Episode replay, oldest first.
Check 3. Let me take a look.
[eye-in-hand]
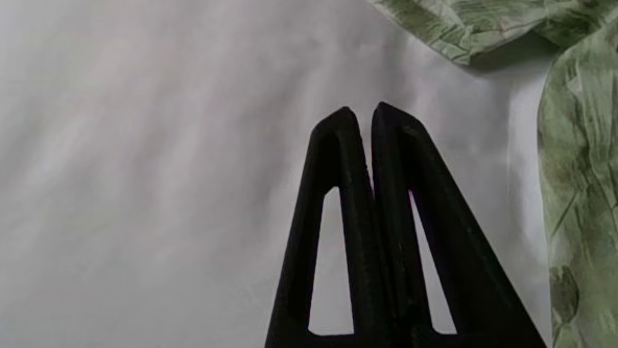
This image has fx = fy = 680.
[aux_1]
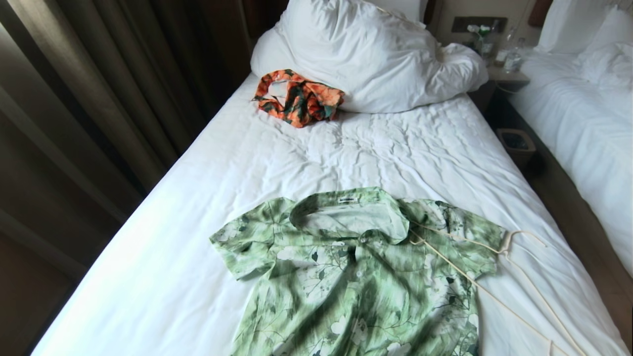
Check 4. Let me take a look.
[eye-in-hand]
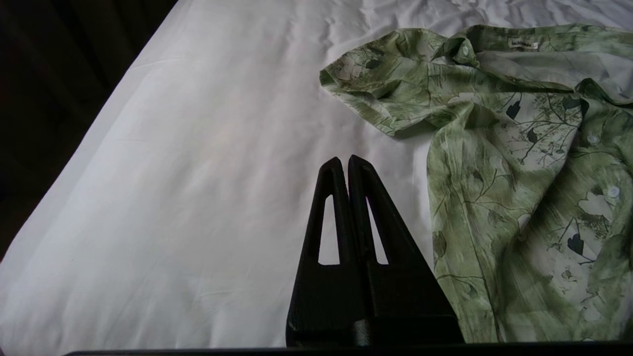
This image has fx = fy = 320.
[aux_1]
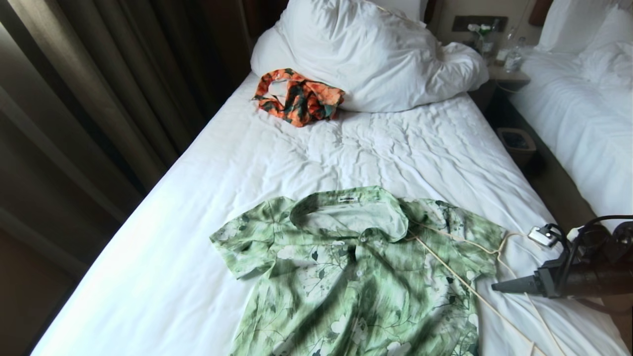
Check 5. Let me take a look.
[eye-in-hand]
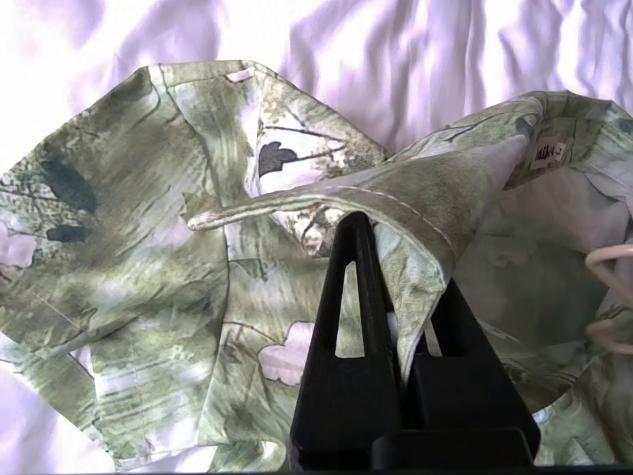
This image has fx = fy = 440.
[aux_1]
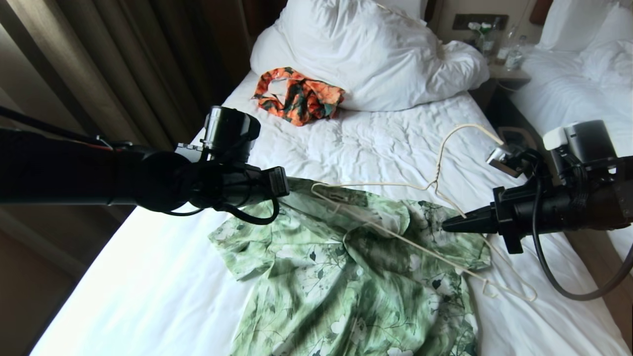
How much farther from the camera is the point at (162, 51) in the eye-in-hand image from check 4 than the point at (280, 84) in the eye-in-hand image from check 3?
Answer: 6.6 centimetres
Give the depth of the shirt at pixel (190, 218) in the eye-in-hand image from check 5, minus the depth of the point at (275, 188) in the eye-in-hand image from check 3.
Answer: -10.0 centimetres
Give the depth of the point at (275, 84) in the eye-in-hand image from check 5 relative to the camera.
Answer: 25.1 centimetres
